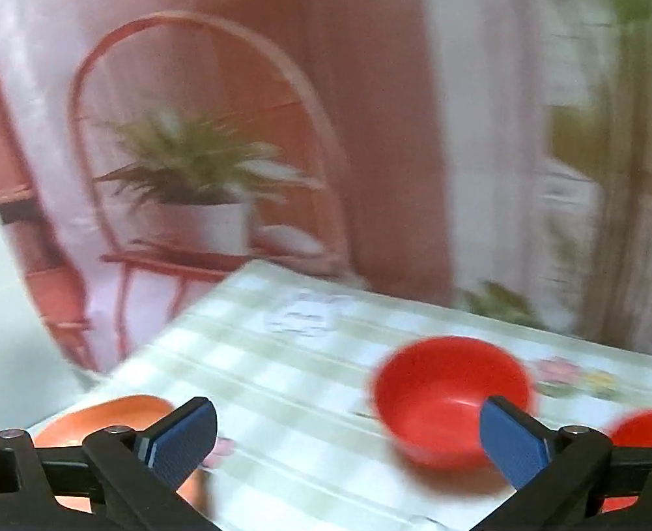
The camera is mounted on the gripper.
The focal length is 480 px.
Question: Not the pixel distance, the real one: how far is point 430,64 from point 623,81 in cm? No need to be exact. Tell me briefly.
Answer: Roughly 17 cm in a straight line.

Question: Can you tell me which is farther away, point 33,305 or point 333,158? Tell me briefly.
Answer: That's point 33,305.

Question: Taking depth into account, what's the distance between point 258,165 and point 638,79 in cm? No need to be exact. Tell me briefly.
Answer: About 41 cm.

Question: Report the depth value at point 430,64. Use cm. No need to be exact. Tell me briefly.
Answer: It's about 40 cm away.

Question: Kindly provide the distance between point 333,158 and point 33,305. Use cm. No need to be exact. Tell me briefly.
Answer: Looks like 86 cm.

